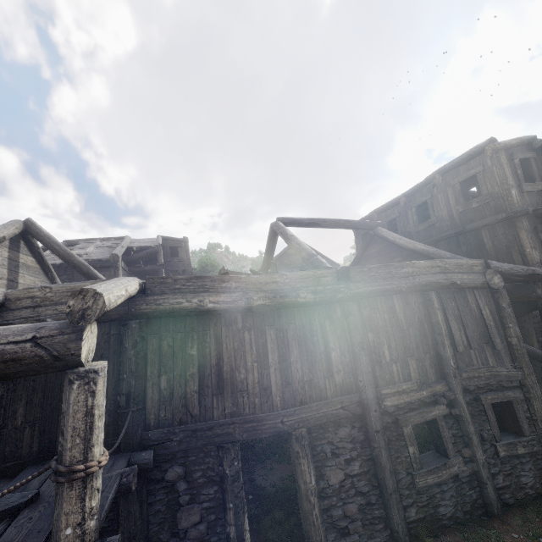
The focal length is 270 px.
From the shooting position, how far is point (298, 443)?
547cm

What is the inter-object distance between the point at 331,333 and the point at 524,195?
31.1ft

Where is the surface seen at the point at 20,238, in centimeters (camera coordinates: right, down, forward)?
(-874, -114, 946)

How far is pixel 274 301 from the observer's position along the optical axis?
6012 mm

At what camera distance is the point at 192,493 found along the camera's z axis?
4.89 metres

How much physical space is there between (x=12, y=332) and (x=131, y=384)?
2439mm

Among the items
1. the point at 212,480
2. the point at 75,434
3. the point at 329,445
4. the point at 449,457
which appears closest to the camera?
the point at 75,434

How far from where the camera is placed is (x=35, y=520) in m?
3.16

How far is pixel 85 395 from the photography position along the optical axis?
2.96 m

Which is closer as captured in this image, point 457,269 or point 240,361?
point 240,361

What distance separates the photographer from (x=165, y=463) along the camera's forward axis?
16.1 ft

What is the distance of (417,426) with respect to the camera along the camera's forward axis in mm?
10258

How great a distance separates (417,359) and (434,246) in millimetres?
7785

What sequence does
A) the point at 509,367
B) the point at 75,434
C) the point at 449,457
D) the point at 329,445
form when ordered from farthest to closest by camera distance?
the point at 509,367, the point at 449,457, the point at 329,445, the point at 75,434

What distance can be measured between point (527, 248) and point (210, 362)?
1086 centimetres

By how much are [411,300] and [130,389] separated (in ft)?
21.8

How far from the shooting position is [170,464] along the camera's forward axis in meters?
4.92

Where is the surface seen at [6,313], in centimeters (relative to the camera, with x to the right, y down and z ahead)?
(-468, 76, 480)

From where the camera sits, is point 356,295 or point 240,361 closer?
point 240,361

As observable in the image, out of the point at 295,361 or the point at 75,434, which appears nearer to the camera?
the point at 75,434

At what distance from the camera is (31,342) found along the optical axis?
293cm

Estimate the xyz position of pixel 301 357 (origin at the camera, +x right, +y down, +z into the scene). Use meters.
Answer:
(0.68, 1.91, 5.96)

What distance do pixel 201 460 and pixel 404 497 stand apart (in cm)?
438
